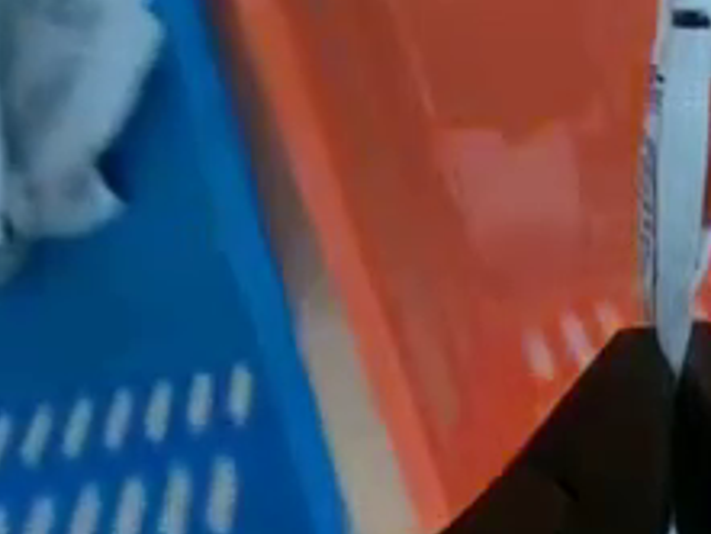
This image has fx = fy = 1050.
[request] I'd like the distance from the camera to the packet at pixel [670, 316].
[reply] 9.9 centimetres
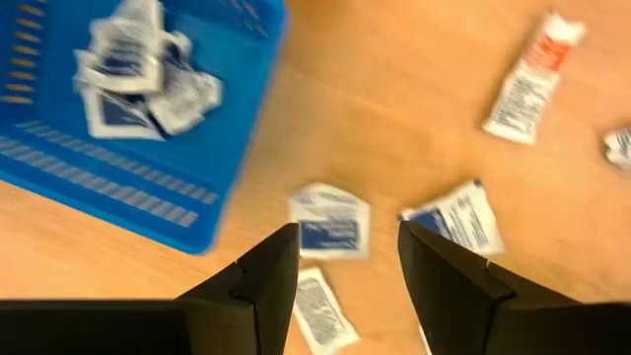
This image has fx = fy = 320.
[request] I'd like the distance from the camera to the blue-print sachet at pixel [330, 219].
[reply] 19.2 centimetres
